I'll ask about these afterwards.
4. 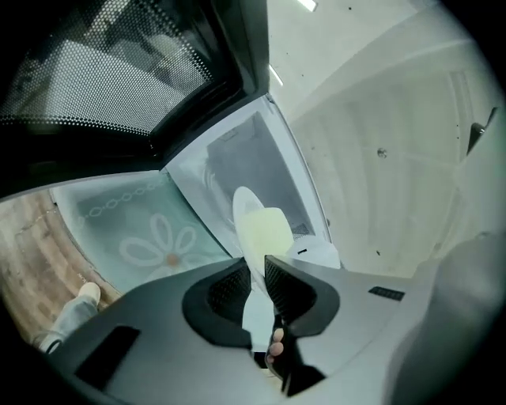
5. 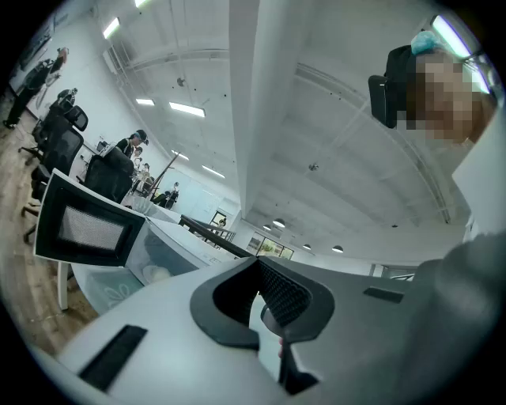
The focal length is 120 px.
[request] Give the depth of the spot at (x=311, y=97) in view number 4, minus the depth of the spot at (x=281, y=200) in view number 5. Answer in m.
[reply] -3.599 m
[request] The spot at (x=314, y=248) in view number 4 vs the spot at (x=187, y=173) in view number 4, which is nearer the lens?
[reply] the spot at (x=187, y=173) in view number 4
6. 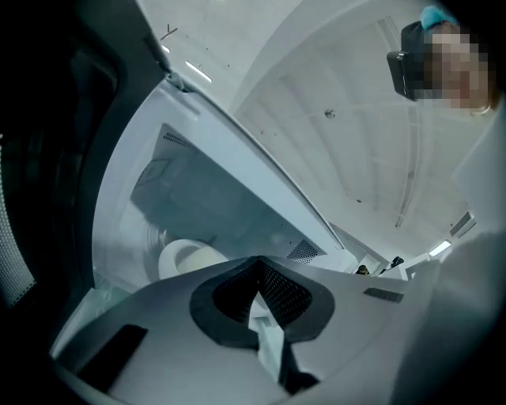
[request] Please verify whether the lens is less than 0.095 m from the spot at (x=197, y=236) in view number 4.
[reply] no
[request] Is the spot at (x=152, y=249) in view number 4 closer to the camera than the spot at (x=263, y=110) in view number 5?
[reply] yes
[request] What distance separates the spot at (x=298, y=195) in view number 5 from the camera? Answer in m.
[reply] approx. 4.440 m
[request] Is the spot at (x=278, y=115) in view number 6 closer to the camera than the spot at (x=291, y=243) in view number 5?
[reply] yes
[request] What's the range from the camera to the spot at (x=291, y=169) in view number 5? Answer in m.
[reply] approx. 3.663 m
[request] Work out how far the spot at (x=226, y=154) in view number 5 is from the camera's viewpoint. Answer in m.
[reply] approx. 4.495 m
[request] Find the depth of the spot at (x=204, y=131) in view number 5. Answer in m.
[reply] approx. 3.723 m
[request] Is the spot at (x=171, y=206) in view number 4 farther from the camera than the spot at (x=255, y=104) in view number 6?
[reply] no
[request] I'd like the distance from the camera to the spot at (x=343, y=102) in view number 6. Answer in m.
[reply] approx. 1.791 m
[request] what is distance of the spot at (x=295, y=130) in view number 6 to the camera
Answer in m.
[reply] approx. 3.504 m
